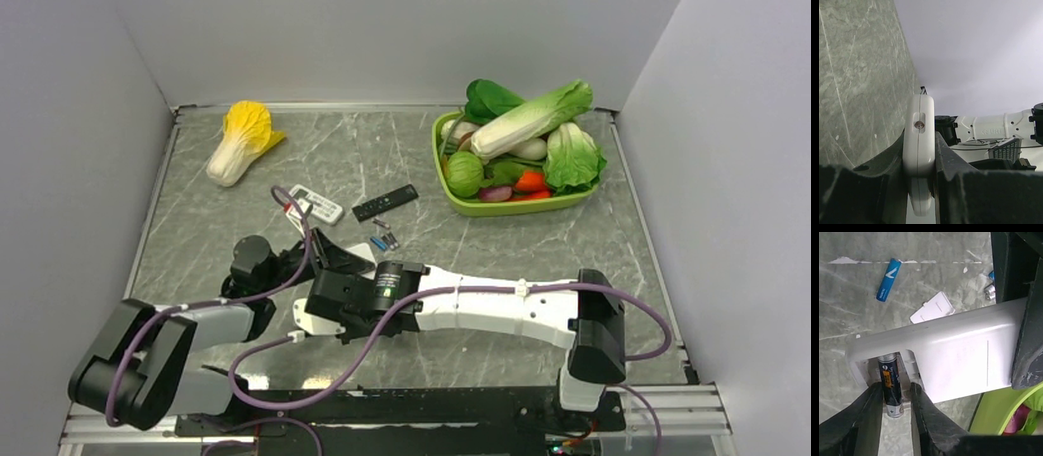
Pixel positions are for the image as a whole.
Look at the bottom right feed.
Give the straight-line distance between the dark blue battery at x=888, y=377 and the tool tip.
1.4 cm.
